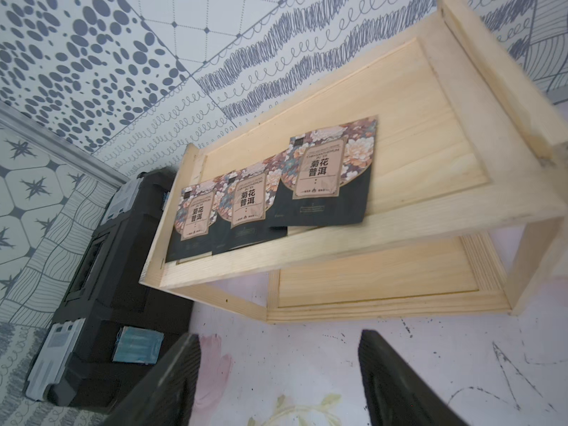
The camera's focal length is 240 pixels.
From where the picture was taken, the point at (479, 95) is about 14 centimetres away.
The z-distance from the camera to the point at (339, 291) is 34 centimetres.
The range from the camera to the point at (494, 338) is 25 centimetres.
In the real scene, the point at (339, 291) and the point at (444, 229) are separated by 23 centimetres, point to point.
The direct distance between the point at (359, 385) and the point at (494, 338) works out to 15 centimetres.
